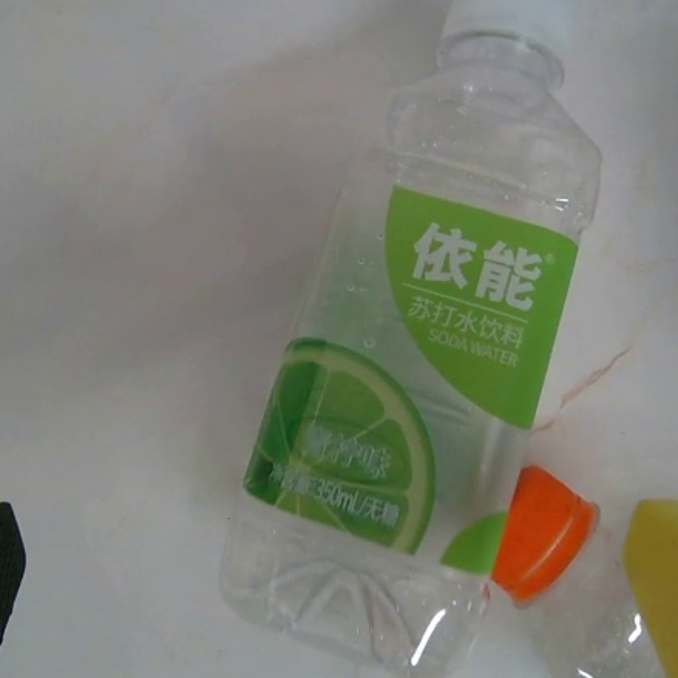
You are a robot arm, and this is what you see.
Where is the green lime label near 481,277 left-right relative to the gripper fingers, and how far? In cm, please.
3.2 cm right or so.
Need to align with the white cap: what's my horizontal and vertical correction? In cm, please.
Just 5.0 cm right and 7.5 cm up.
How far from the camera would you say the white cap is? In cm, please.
It's roughly 14.9 cm from the lens.
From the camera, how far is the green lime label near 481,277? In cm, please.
Roughly 12.3 cm from the viewpoint.
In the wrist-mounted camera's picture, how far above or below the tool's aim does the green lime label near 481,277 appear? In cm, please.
2.4 cm up in the tool frame.
